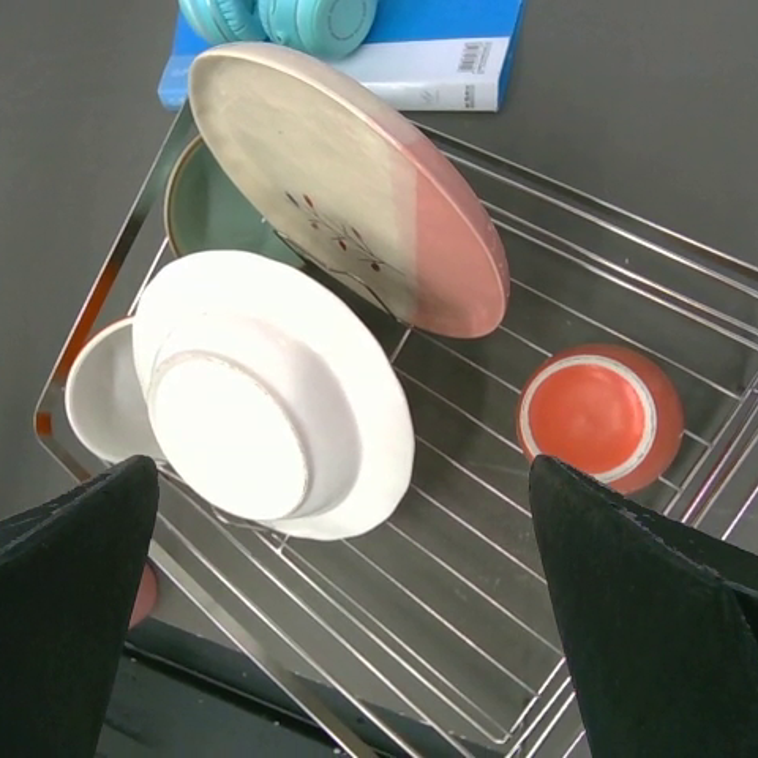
Question: If this image is rotated 90 degrees counterclockwise, would the blue book end up below or above the gripper? Answer in JSON.
Answer: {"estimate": "above"}

Question: If I nudge the blue book horizontally to increase its separation from the gripper, does it move right or left? Answer in JSON.
Answer: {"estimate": "right"}

